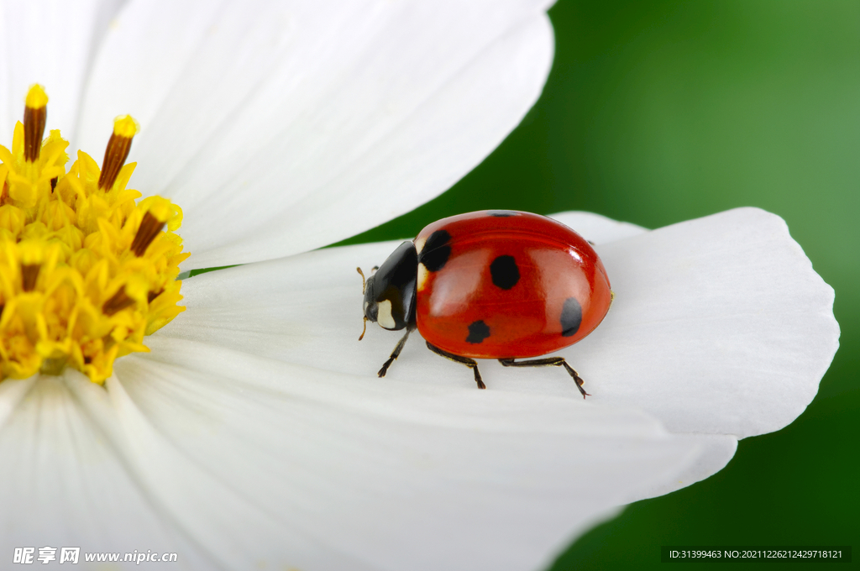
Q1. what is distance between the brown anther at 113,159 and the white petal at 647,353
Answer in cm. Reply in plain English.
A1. The real-world distance between the brown anther at 113,159 and the white petal at 647,353 is approximately 1.7 cm.

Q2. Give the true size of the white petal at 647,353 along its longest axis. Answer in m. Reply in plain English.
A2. The overall length of the white petal at 647,353 works out to 0.019 m.

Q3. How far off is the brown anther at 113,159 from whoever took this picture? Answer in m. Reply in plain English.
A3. Looking through the camera, the brown anther at 113,159 is about 0.036 m away.

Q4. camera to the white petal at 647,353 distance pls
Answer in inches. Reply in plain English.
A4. From where the picture was taken, the white petal at 647,353 is about 1.4 in away.

